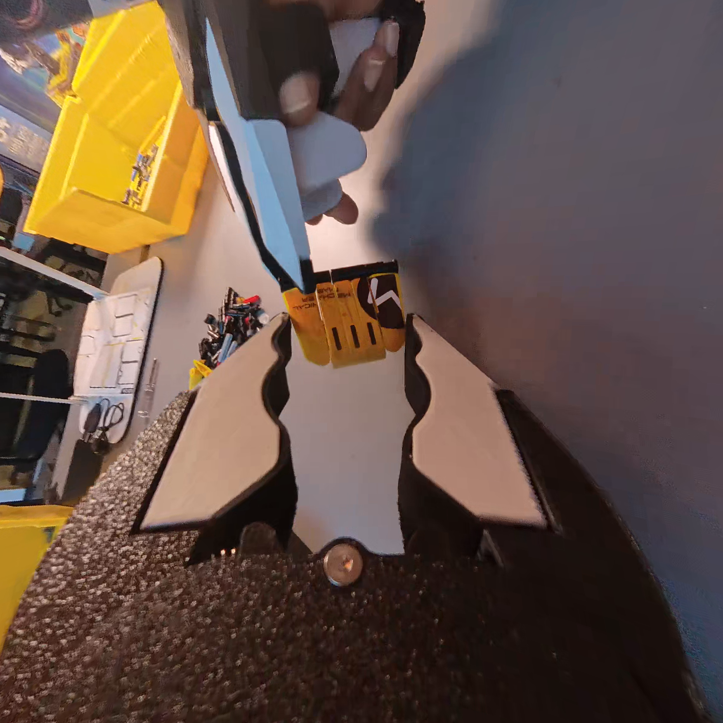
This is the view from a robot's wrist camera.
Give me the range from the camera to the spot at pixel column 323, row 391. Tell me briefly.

I'd say 20.8cm.

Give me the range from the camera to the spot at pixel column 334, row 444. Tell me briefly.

I'd say 19.4cm.

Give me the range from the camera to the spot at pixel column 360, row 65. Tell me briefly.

I'd say 15.6cm.

